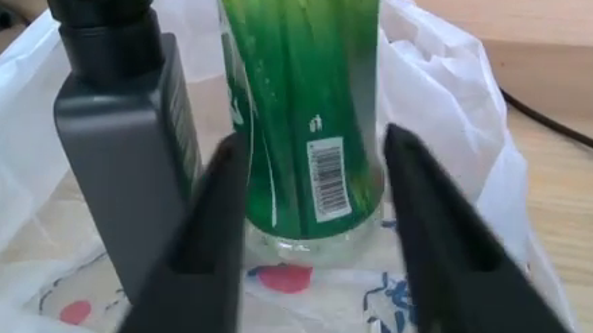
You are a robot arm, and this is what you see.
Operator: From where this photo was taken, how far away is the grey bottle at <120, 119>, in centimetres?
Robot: approx. 14.1 centimetres
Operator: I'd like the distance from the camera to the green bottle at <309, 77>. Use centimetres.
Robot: approx. 15.1 centimetres
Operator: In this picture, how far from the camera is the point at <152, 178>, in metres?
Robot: approx. 0.154 metres
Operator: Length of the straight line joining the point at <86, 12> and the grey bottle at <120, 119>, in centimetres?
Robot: approx. 3.4 centimetres
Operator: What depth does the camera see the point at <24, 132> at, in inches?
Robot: approx. 7.9 inches
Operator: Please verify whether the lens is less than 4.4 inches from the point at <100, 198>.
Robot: nope
